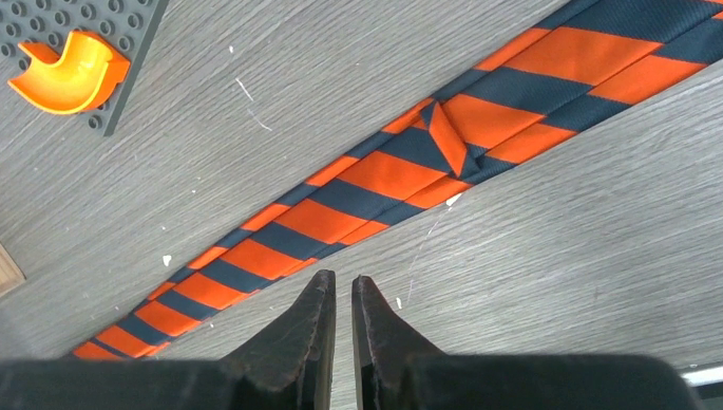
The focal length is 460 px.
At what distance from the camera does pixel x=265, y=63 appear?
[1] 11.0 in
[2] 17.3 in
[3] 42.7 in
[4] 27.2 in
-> [1]
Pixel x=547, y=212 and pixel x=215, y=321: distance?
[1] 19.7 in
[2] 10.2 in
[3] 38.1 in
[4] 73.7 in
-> [2]
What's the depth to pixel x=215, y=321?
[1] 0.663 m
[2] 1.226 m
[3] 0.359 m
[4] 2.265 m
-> [3]
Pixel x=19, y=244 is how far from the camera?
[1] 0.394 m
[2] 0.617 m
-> [1]
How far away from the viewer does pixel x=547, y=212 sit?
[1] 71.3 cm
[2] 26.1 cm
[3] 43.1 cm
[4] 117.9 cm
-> [2]
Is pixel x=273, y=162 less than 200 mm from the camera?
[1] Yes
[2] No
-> [2]
